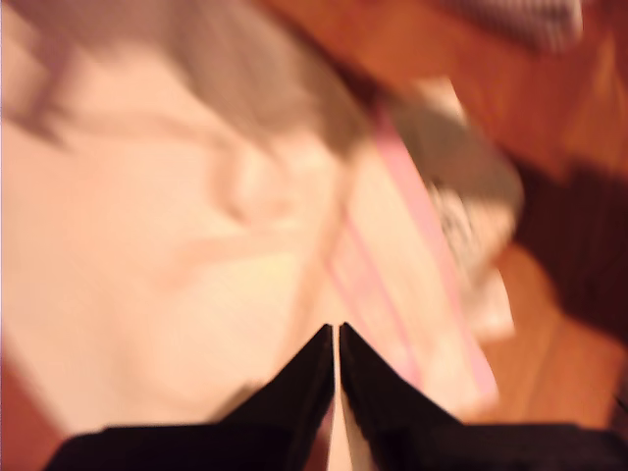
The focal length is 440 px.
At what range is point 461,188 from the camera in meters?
0.27

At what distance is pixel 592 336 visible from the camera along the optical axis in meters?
0.26

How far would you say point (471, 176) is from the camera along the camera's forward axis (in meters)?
0.28

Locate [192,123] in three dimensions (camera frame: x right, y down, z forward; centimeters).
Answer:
(-7.1, -6.5, 23.9)

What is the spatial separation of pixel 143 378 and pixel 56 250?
0.07 metres

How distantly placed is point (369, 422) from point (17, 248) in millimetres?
192

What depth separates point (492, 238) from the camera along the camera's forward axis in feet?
0.87

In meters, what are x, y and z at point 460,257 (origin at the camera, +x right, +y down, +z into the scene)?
(0.079, 0.008, 0.257)

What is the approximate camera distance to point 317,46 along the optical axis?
27.3 cm

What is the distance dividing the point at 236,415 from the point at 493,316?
7.98 inches

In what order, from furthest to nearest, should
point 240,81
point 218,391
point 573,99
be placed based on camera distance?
point 573,99 → point 240,81 → point 218,391

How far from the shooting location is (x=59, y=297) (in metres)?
0.20

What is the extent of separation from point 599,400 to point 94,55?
1.095 feet

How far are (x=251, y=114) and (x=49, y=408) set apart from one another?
173 millimetres

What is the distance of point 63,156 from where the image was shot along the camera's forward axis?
21.8 cm

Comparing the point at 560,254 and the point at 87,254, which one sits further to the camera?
the point at 560,254

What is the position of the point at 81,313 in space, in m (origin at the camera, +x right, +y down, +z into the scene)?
(-0.109, 0.031, 0.201)

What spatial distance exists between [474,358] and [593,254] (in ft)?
0.36

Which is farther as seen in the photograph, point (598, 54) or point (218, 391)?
point (598, 54)

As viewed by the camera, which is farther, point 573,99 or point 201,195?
point 573,99

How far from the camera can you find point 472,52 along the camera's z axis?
30.4 centimetres

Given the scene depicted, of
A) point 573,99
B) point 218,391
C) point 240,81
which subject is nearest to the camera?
point 218,391

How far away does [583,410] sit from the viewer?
9.73 inches
